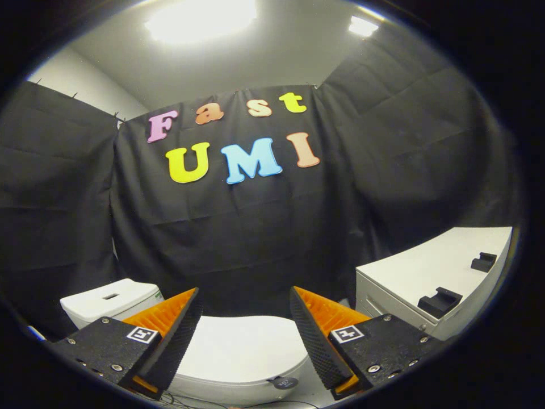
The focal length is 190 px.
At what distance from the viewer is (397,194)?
2.913 ft

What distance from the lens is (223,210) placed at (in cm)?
110.3

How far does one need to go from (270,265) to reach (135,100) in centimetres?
251.2

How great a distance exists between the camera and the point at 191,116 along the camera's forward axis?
1139 mm

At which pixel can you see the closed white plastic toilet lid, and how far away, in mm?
(240, 351), 363 mm

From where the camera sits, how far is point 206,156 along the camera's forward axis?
3.675 ft

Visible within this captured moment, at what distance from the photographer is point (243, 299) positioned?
1068mm

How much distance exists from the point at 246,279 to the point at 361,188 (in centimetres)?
99.1

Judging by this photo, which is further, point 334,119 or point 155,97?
point 155,97

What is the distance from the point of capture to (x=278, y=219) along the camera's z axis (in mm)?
1149

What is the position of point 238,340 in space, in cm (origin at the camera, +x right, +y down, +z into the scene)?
(-8.8, 48.6, 42.4)

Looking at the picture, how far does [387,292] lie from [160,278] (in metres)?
1.257

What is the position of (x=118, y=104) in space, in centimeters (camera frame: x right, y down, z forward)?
(-155.9, -127.1, 116.8)

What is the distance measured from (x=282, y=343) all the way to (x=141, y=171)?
1.354m

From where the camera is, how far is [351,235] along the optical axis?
115.1 cm

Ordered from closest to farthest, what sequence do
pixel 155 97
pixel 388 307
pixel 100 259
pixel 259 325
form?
1. pixel 388 307
2. pixel 259 325
3. pixel 100 259
4. pixel 155 97

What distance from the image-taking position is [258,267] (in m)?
1.104

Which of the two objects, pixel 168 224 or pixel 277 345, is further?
pixel 168 224
